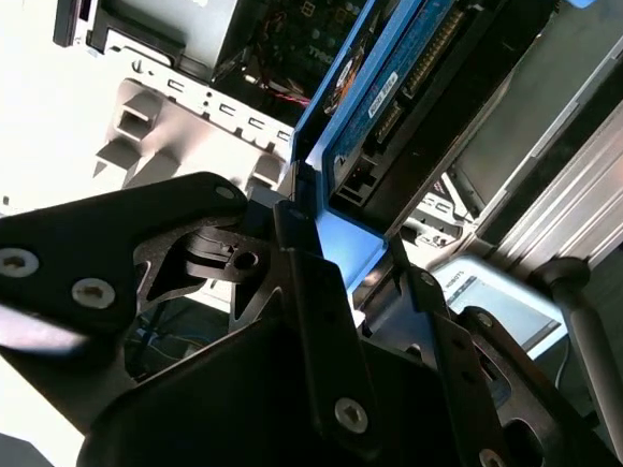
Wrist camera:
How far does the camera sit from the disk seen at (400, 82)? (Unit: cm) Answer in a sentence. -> Along the camera's viewing axis, the disk seen at (400, 82) is 12.5 cm out.
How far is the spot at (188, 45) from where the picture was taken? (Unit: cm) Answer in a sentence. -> In camera coordinates, the spot at (188, 45) has a depth of 29.2 cm.
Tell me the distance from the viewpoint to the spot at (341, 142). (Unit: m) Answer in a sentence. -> The camera sees the spot at (341, 142) at a depth of 0.152 m.
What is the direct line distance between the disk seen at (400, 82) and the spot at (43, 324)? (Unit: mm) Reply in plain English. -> Straight-line distance, the disk seen at (400, 82) to the spot at (43, 324): 108 mm.
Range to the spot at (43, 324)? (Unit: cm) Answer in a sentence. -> Measured from the camera, the spot at (43, 324) is 6.1 cm away.
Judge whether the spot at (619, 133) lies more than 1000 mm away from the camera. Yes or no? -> No.
